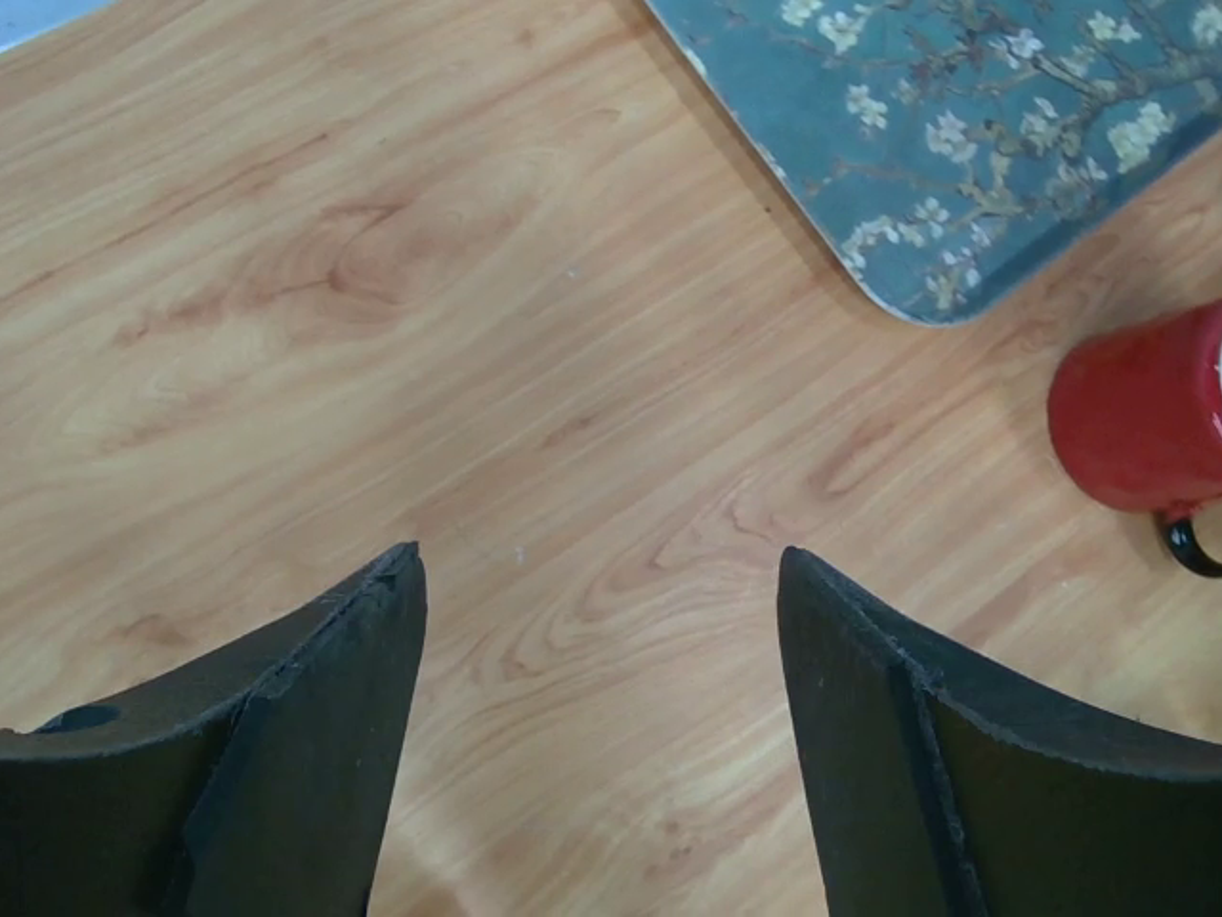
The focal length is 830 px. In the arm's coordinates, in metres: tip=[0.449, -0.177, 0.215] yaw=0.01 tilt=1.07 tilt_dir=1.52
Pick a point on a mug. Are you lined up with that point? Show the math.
Mug: pixel (1213, 402)
Where the gripper would land, going straight down: (543, 590)
Gap right in the image ≈ 0.248 m
Gap up in the image ≈ 0.072 m
Image right, in the arm's axes = (cos(yaw), sin(yaw)) = (cos(0.01), sin(0.01)) = (1.000, 0.010)
Image up, in the arm's axes = (-sin(yaw), cos(yaw)) = (-0.010, 1.000)
Move = gap right · image right + gap up · image up = 0.248 · (1.000, 0.010) + 0.072 · (-0.010, 1.000) = (0.247, 0.074) m
New position = tip + move = (0.449, -0.177) + (0.247, 0.074) = (0.696, -0.103) m
Length of the move = √(0.247² + 0.074²) = 0.258 m
Lined up (within 0.02 m)? 0.258 ≥ 0.02, so no
